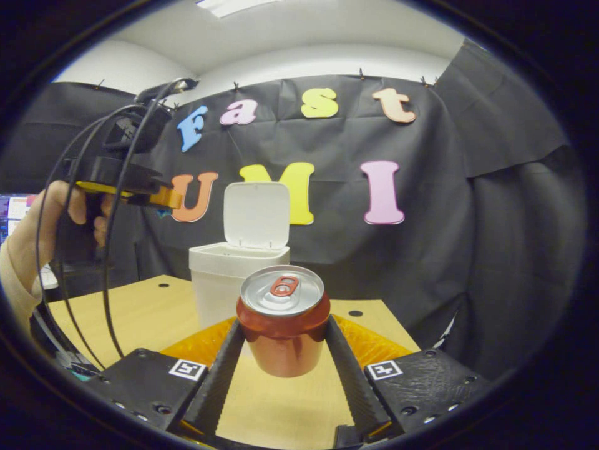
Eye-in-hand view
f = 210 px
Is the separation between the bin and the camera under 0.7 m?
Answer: Yes.
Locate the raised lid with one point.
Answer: (256, 215)
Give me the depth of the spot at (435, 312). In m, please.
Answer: 0.663 m.
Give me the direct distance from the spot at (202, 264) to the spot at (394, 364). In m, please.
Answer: 0.377 m.
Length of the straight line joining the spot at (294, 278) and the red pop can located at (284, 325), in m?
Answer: 0.042 m.
